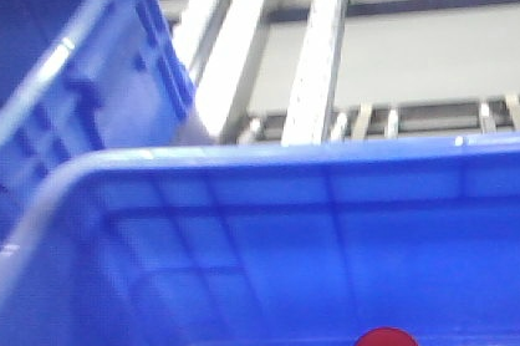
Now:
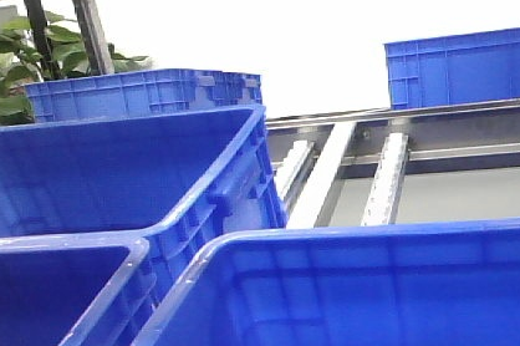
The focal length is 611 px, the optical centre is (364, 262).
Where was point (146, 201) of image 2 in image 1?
[5, 68]
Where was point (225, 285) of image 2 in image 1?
[90, 234]
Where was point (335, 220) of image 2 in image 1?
[259, 92]
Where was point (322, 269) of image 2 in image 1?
[232, 207]
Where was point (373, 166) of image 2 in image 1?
[305, 9]
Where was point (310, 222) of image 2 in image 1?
[226, 99]
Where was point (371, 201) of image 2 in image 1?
[303, 64]
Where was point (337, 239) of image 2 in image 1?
[248, 169]
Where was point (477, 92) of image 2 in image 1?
out of view
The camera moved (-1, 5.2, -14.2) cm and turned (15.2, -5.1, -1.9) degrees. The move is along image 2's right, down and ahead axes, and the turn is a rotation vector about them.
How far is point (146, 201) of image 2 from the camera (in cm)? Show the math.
Same point in image 1: (5, 68)
Lens distortion: small
Without the rotation = (5, 68) rotated by (-15.2, 5.1, 1.9) degrees = (93, 231)
Disparity in x = 93 - 146 = -53 px
Pixels from centre = 93 - 364 = -271 px
Depth = (focal length × move right - pixels from centre × move ahead) / disparity = (611 × (-1) - (-271) × (-14.2)) / (-53) = (-611 - 3848.2) / (-53) = -4459.2 / (-53) = 84.1 cm
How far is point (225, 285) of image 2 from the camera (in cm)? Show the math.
Same point in image 1: (90, 234)
Lens distortion: small
Without the rotation = (90, 234) rotated by (-15.2, 5.1, 1.9) degrees = (147, 388)
Disparity in y = 388 - 285 = 103 px
Pixels from centre = 388 - 262 = 126 px
Depth = (focal length × move down - pixels from centre × move ahead) / disparity = (611 × 5.2 - 126 × (-14.2)) / 103 = (3177.2 - (-1789.2)) / 103 = 4966.4 / 103 = 48.2 cm
